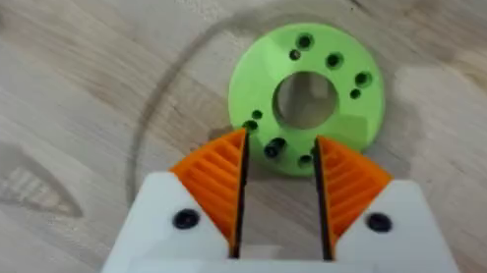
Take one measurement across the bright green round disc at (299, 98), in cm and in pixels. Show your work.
True size ≈ 7.9 cm
Endpoints: (245, 126), (374, 61)
Size in pixels = √((374 − 245)² + (126 − 61)²) = 144 px
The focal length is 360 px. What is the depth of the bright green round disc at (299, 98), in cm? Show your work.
Distance = focal length × true size ÷ size in pixels = 360 × 7.9 ÷ 144 = 19.8 cm
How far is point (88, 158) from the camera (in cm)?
23.8
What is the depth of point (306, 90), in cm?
21.7
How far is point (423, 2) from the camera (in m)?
0.20
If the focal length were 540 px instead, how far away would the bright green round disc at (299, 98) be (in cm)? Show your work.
Distance = focal length × true size ÷ size in pixels = 540 × 7.9 ÷ 144 = 29.6 cm
